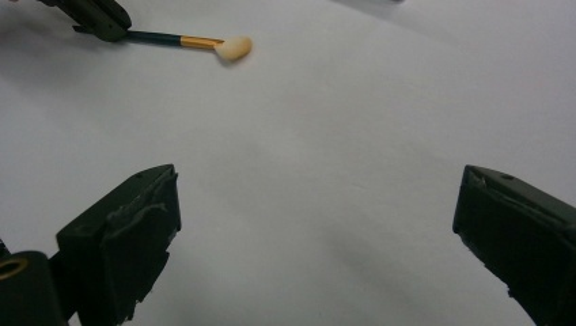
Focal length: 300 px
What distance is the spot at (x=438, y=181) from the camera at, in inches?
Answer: 6.4
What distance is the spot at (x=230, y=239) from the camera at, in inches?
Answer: 6.4
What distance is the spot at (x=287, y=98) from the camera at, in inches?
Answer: 7.9
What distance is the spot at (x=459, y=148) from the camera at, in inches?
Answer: 6.7
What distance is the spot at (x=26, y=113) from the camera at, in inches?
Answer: 8.8
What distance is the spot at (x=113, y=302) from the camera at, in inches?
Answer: 2.5
